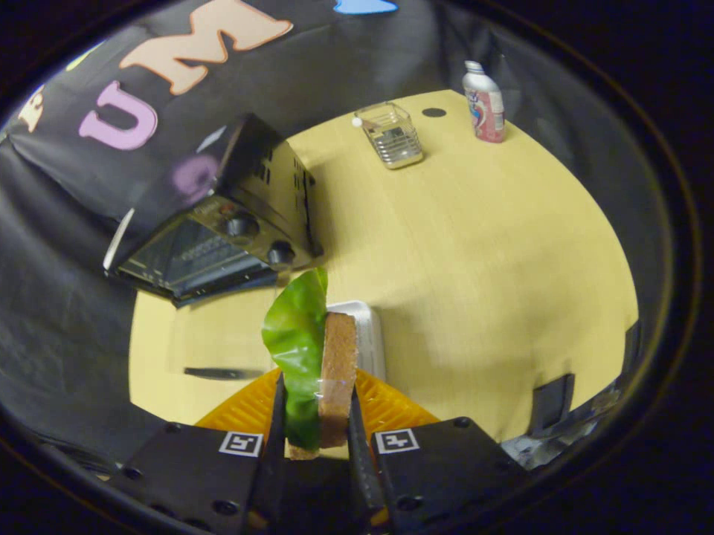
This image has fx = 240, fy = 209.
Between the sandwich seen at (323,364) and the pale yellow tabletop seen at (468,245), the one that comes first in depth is the sandwich.
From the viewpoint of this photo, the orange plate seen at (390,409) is 9.0 centimeters away.
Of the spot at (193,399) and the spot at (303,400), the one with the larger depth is the spot at (193,399).
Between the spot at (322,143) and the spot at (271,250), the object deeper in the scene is the spot at (322,143).
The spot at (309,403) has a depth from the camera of 9.6 centimeters.
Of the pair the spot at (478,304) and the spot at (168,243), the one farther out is the spot at (168,243).
